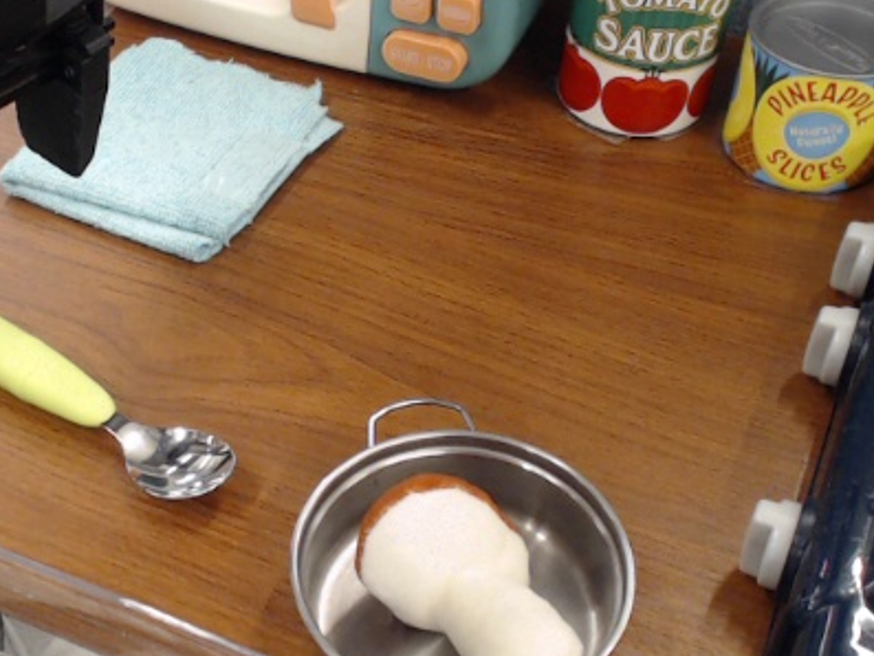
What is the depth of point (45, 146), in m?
0.459
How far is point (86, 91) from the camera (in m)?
0.433
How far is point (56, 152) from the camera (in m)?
0.457
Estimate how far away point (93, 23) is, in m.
0.430
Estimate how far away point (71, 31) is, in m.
0.425
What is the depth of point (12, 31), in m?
0.390
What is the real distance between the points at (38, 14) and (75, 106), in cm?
4.5
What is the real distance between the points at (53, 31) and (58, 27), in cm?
0.3
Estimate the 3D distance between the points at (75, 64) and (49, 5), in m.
0.022
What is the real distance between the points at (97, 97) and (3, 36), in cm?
5.6
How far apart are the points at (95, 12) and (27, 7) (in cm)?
4.7
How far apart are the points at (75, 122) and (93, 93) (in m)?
0.012
